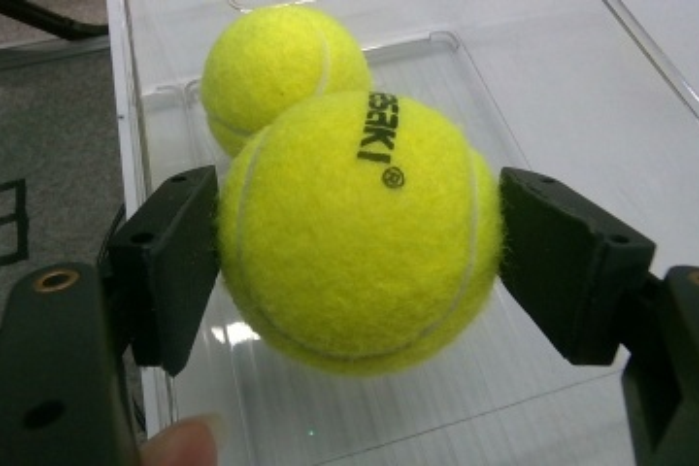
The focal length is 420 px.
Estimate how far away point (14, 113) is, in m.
1.054
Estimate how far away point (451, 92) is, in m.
0.216
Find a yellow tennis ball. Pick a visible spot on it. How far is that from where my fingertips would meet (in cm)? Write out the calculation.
Where the fingertips would meet: at (348, 214), depth ≈ 10.8 cm
Yellow tennis ball: at (360, 216), depth ≈ 8.5 cm
Ahead = object depth - fingertip depth = 8.5 - 10.8 = -2.3 cm
Right of the fingertips ≈ 0.1 cm
Down from the fingertips ≈ 0.1 cm
Distance = √(ahead² + right² + down²) = √((-2.3)² + 0.1² + 0.1²) = 2.3 cm
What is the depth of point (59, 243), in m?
0.916
